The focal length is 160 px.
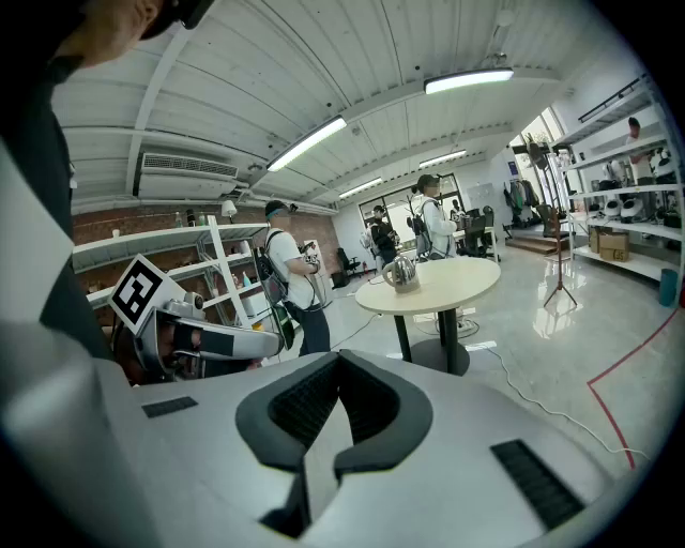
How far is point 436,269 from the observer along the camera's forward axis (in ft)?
3.85

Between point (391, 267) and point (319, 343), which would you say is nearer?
point (391, 267)

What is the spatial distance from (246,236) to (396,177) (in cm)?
498.8

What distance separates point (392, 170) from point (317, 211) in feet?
8.65

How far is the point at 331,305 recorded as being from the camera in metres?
3.63

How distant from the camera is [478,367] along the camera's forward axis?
2.943 ft

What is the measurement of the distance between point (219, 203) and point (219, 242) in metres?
1.13

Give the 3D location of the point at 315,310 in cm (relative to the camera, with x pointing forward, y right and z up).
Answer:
(130.3, -21.5, -30.2)

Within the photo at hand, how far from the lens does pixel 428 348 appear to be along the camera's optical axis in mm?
1345

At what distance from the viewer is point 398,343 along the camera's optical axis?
1601mm

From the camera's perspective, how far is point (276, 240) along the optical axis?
3.901 feet

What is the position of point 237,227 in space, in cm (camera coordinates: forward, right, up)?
(200.3, -147.0, 66.4)

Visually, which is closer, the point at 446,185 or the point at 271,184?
the point at 271,184

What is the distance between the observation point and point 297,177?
3187 mm

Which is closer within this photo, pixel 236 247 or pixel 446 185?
pixel 236 247

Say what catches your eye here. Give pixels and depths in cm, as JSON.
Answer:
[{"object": "table", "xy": [439, 288], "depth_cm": 79.5}, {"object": "kettle", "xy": [401, 273], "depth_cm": 91.8}]

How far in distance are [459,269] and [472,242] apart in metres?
2.20

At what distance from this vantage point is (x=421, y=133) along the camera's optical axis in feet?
8.04
